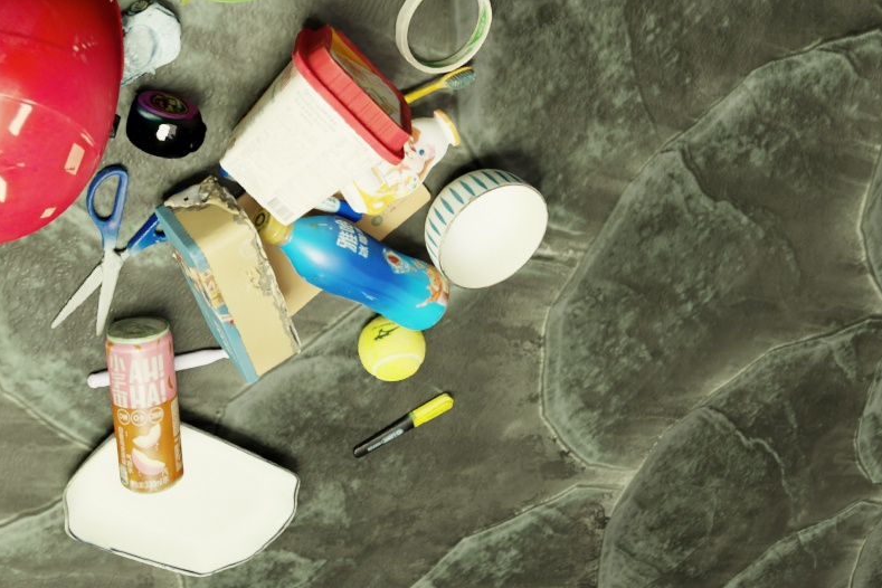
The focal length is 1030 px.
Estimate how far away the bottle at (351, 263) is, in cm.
91.7
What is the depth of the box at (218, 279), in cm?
86.3
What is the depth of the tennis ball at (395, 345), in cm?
100.9
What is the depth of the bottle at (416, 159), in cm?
87.9
